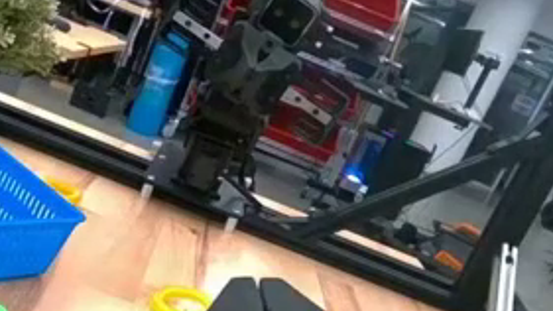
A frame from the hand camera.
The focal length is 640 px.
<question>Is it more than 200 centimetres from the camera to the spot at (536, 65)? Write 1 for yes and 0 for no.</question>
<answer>1</answer>
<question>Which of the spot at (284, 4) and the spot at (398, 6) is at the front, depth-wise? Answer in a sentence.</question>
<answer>Of the spot at (284, 4) and the spot at (398, 6), the lower depth value goes to the spot at (284, 4).</answer>
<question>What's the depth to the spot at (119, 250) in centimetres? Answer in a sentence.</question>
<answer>Measured from the camera, the spot at (119, 250) is 57 centimetres away.</answer>
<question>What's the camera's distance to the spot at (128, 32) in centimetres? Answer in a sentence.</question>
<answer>The distance from the camera to the spot at (128, 32) comes out to 462 centimetres.</answer>
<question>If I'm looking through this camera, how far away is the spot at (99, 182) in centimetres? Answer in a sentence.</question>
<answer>From the lens, the spot at (99, 182) is about 72 centimetres away.</answer>
